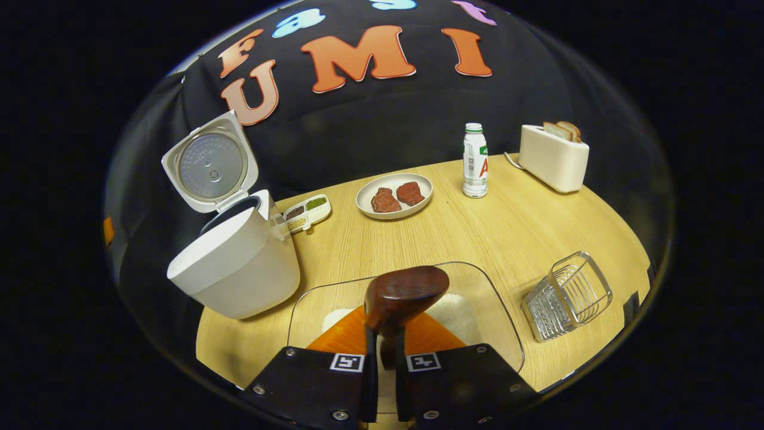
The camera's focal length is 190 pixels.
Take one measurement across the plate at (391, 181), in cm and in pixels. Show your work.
Actual size ≈ 20.7 cm
Opposite edges: (356, 204), (432, 188)
Apparent size = √((432 − 356)² + (204 − 188)²) = 78 px
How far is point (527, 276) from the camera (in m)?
0.227
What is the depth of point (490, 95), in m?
0.493
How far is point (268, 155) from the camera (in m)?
0.631
